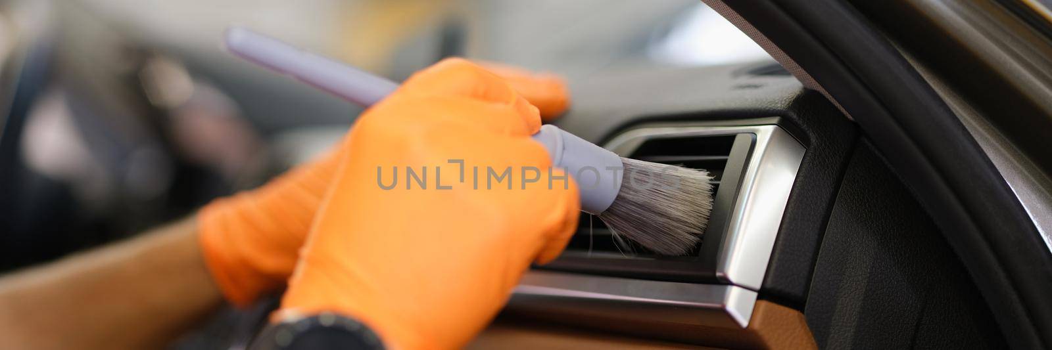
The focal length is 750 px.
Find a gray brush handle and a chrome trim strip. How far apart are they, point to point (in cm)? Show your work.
Gray brush handle: pixel (375, 87), depth ≈ 32.9 cm
Chrome trim strip: pixel (731, 257), depth ≈ 33.2 cm
Gap across the image ≈ 17.5 cm
Depth gap = 33.2 − 32.9 = 0.3 cm
Total distance = √(gap across the image² + depth gap²) = √(17.5² + 0.3²) = 17.5 cm
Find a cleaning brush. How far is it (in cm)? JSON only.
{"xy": [605, 196], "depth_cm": 32.0}
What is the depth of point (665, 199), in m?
0.337
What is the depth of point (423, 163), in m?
0.284
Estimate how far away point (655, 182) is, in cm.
34.1
